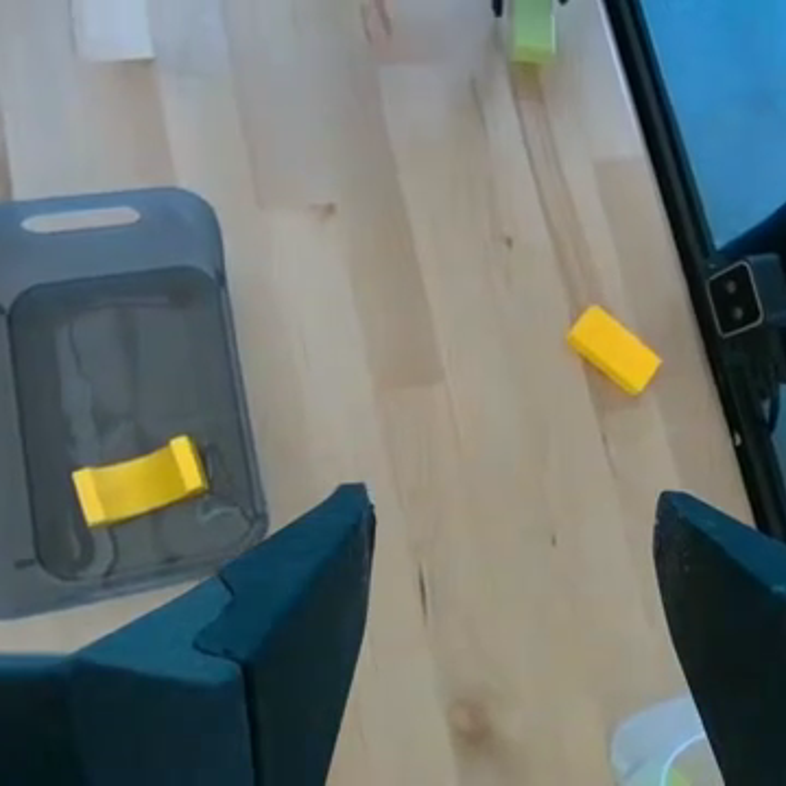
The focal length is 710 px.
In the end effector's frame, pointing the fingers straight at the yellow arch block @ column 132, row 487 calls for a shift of 18.9 cm to the left and 12.4 cm down.
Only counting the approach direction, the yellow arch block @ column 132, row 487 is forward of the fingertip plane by 25.4 cm.
